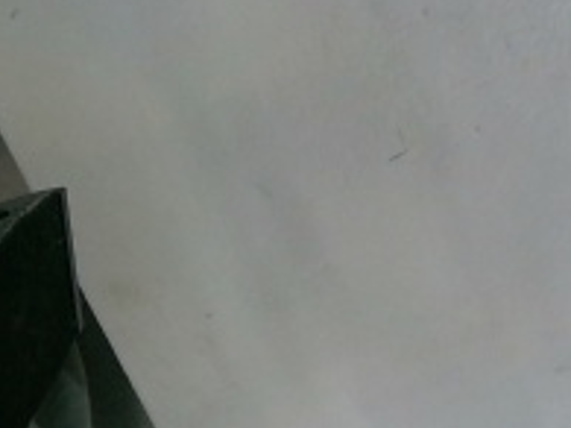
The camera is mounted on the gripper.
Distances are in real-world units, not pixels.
| spatial distance the spot at (379, 215) to the spot at (224, 279) | 47 mm. |
| camera-to-spot at (522, 30) distance | 162 mm. |
| the spot at (103, 224) range from camera | 178 mm. |
| the spot at (224, 279) camera distance | 182 mm. |
| spatial distance the spot at (103, 224) to the spot at (382, 253) | 78 mm. |
